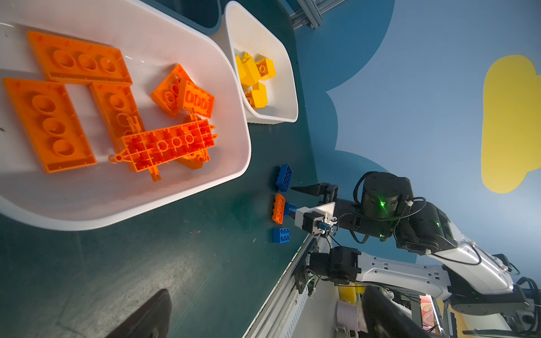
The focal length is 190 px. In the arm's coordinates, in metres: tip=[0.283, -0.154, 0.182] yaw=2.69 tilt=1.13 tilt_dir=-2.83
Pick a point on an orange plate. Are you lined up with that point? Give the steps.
Orange plate: at (74, 61)
Where the gripper would land if lowered vertically: (114, 264)
Gap right in the image ≈ -0.056 m
Gap up in the image ≈ 0.164 m
Image right, in the arm's axes = (cos(yaw), sin(yaw)) = (cos(2.69), sin(2.69)) = (-0.900, 0.436)
Image up, in the arm's axes = (-sin(yaw), cos(yaw)) = (-0.436, -0.900)
Move = gap right × image right + gap up × image up = -0.056 × (-0.900, 0.436) + 0.164 × (-0.436, -0.900) = (-0.021, -0.172) m
Goal = tip + move = (0.283, -0.154) + (-0.021, -0.172) = (0.262, -0.326) m
Length of the move = √((-0.021)² + (-0.172)²) = 0.173 m
Lined up (within 0.02 m)? 0.173 ≥ 0.02, so no
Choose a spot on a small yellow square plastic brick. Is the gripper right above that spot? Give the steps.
Small yellow square plastic brick: at (265, 65)
Where the gripper would land if lowered vertically: (114, 264)
Gap right in the image ≈ 0.215 m
Gap up in the image ≈ 0.357 m
Image right, in the arm's axes = (cos(yaw), sin(yaw)) = (cos(2.69), sin(2.69)) = (-0.900, 0.436)
Image up, in the arm's axes = (-sin(yaw), cos(yaw)) = (-0.436, -0.900)
Move = gap right × image right + gap up × image up = 0.215 × (-0.900, 0.436) + 0.357 × (-0.436, -0.900) = (-0.349, -0.228) m
Goal = tip + move = (0.283, -0.154) + (-0.349, -0.228) = (-0.066, -0.382) m
Length of the move = √((-0.349)² + (-0.228)²) = 0.417 m
Lined up (within 0.02 m)? 0.417 ≥ 0.02, so no
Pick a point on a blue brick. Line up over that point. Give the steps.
Blue brick: at (284, 176)
Where the gripper would land if lowered vertically: (114, 264)
Gap right in the image ≈ 0.331 m
Gap up in the image ≈ 0.149 m
Image right, in the arm's axes = (cos(yaw), sin(yaw)) = (cos(2.69), sin(2.69)) = (-0.900, 0.436)
Image up, in the arm's axes = (-sin(yaw), cos(yaw)) = (-0.436, -0.900)
Move = gap right × image right + gap up × image up = 0.331 × (-0.900, 0.436) + 0.149 × (-0.436, -0.900) = (-0.363, 0.010) m
Goal = tip + move = (0.283, -0.154) + (-0.363, 0.010) = (-0.080, -0.144) m
Length of the move = √((-0.363)² + 0.010²) = 0.363 m
Lined up before moving (within 0.02 m)? 0.363 ≥ 0.02, so no
